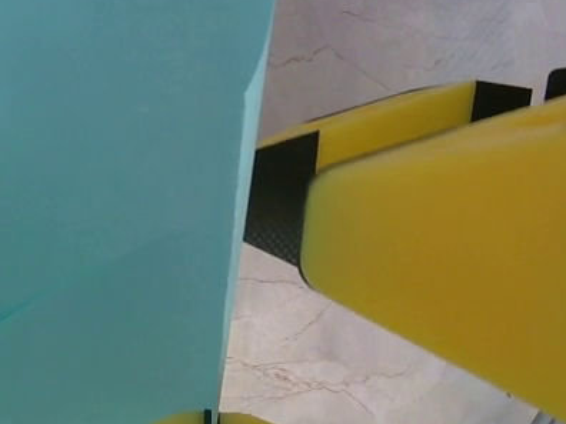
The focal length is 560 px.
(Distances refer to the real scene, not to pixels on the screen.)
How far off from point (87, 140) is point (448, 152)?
0.230 ft

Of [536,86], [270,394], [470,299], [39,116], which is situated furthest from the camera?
[536,86]

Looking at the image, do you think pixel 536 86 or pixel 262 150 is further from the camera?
pixel 536 86

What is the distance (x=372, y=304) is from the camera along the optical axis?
0.069 m

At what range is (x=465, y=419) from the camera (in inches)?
12.24

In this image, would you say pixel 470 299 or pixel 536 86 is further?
pixel 536 86

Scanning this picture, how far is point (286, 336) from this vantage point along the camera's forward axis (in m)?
0.179

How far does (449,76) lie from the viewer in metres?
0.287

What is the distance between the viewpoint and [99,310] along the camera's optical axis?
0.107 m

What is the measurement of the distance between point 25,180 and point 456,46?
0.249m

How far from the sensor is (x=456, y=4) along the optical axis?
0.294 metres

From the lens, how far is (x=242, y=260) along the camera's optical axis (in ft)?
0.528

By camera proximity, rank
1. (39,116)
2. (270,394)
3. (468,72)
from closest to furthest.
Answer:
(39,116), (270,394), (468,72)

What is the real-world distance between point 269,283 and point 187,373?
0.059 metres

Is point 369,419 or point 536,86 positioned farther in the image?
point 536,86

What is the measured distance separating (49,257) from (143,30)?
0.163 ft

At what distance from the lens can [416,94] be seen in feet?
0.434

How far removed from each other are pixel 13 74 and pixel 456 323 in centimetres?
8.5

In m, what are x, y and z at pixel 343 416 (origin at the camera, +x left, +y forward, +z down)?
(-0.022, 0.208, 0.075)

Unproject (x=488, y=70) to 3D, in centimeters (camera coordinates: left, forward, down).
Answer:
(-11.4, 33.4, -7.9)

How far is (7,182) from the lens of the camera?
97 mm

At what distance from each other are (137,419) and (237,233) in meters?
0.044

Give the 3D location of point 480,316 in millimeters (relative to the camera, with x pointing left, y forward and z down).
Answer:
(-21, 64, 11)
